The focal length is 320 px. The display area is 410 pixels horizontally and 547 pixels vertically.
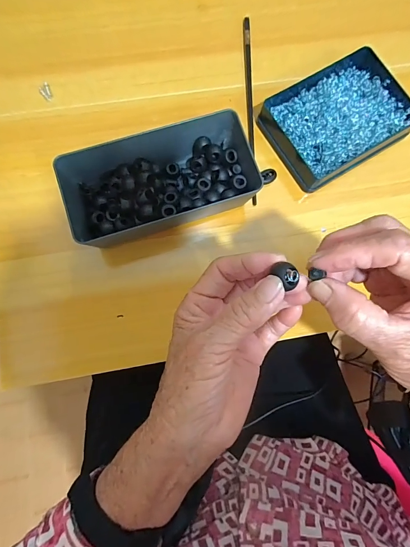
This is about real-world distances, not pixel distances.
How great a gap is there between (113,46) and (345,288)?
0.403 meters

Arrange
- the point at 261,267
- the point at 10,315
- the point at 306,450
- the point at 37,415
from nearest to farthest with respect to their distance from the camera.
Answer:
the point at 261,267, the point at 10,315, the point at 306,450, the point at 37,415

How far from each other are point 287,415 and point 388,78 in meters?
0.404

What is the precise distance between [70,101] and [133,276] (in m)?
0.212

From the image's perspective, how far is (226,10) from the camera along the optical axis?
405 millimetres

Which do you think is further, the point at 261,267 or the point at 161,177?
the point at 161,177

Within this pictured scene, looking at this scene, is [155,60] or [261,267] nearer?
[261,267]

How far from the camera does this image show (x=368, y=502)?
32.4cm

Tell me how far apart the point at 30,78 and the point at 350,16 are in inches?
16.37

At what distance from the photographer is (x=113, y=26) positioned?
0.401 meters

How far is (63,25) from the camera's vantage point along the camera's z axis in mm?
396

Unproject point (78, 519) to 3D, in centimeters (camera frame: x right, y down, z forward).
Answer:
(-8.6, 16.8, 21.8)

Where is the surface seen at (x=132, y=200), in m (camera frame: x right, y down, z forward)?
(-0.072, -0.072, 0.314)

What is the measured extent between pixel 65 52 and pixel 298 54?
11.18 inches

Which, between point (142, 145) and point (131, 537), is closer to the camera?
point (131, 537)

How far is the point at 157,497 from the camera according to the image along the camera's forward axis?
20.7cm

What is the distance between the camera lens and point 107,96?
368mm

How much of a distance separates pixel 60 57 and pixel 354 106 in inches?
13.80

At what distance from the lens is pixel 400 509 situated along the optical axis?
34.3 centimetres

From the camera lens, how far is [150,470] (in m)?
0.197

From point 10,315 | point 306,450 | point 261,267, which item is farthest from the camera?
point 306,450

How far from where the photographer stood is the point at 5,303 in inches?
12.67

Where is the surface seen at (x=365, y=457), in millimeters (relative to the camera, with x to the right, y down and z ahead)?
(193, 220, 379)
